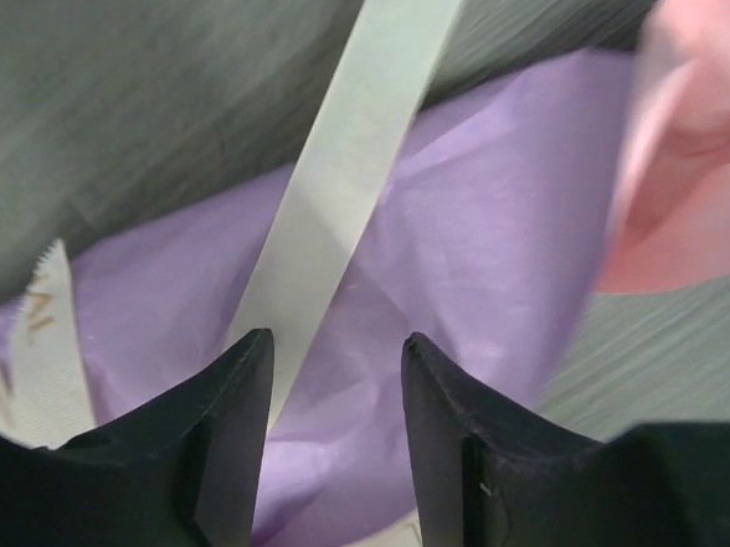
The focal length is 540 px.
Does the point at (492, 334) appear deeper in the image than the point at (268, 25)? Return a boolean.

True

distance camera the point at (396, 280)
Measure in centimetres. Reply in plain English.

The point at (396, 280) is at a depth of 17.7 cm.

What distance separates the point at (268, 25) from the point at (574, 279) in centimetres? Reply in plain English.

The Euclidean distance from the point at (268, 25) to the point at (574, 279) measures 12.4 cm.

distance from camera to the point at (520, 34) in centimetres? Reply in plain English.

The point at (520, 34) sits 16.6 cm from the camera.

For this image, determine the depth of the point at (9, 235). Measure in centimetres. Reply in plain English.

The camera sees the point at (9, 235) at a depth of 16.0 cm.

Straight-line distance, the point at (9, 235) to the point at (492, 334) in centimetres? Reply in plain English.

The Euclidean distance from the point at (9, 235) to the point at (492, 334) measures 15.8 cm.

